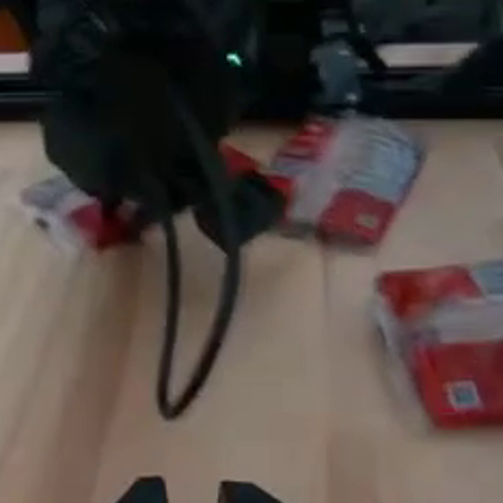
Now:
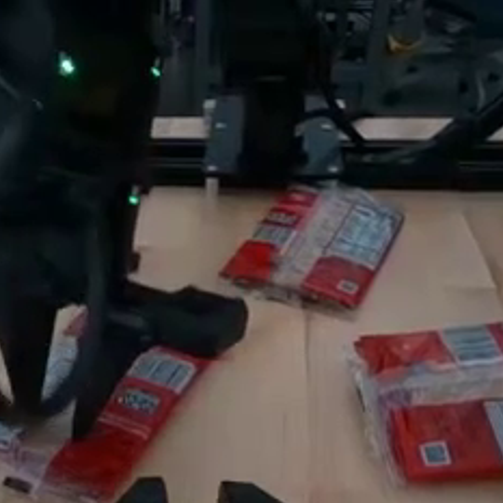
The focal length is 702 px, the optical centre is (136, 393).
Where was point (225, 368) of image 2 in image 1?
[241, 308]
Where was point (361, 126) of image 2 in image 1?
[383, 51]
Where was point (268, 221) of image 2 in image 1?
[283, 153]
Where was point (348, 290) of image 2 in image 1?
[369, 224]
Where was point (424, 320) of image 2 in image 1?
[450, 254]
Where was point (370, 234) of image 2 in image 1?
[392, 165]
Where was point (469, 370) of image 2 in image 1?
[501, 305]
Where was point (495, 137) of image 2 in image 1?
out of view
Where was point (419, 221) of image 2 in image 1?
[445, 151]
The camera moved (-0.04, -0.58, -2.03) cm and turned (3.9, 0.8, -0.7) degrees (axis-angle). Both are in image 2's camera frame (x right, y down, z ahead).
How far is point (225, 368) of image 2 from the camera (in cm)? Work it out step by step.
Match in image 1: (241, 308)
Lens distortion: small
Corrected for the turn = (241, 308) rotated by (-3.9, -0.8, 0.7) degrees = (231, 357)
Shift in y = 357 - 368 = -11 px
Pixels from centre = 357 - 393 = -36 px
Depth = (focal length * move down - pixels from centre * move ahead) / shift = (702 * (-0.58) - (-36) * (-2.03)) / (-11) = (-407.16 - 73.08) / (-11) = -480.24 / (-11) = 43.7 cm
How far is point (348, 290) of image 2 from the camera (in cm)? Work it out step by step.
Match in image 1: (369, 224)
Lens distortion: small
Corrected for the turn = (369, 224) rotated by (-3.9, -0.8, 0.7) degrees = (357, 277)
Shift in y = 277 - 290 = -13 px
Pixels from centre = 277 - 393 = -116 px
Depth = (focal length * move down - pixels from centre * move ahead) / shift = (702 * (-0.58) - (-116) * (-2.03)) / (-13) = (-407.16 - 235.48) / (-13) = -642.64 / (-13) = 49.4 cm
